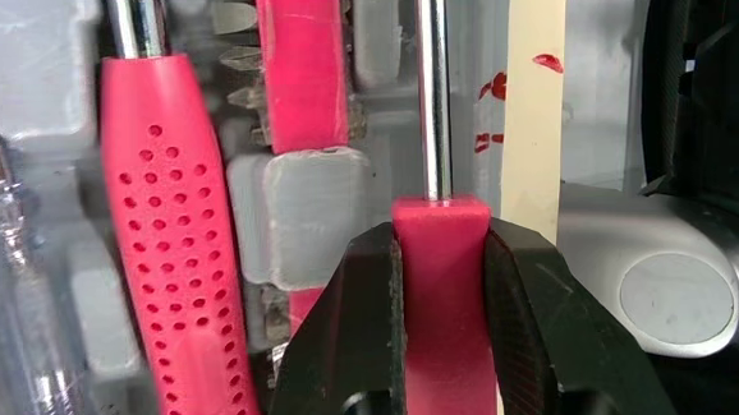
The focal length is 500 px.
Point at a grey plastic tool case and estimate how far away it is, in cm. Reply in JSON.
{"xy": [46, 38], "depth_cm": 8.6}
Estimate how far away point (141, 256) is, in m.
0.097
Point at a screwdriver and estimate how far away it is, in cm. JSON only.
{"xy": [159, 144], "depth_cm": 9.2}
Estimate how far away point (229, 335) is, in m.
0.109
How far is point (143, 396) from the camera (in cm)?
11.4
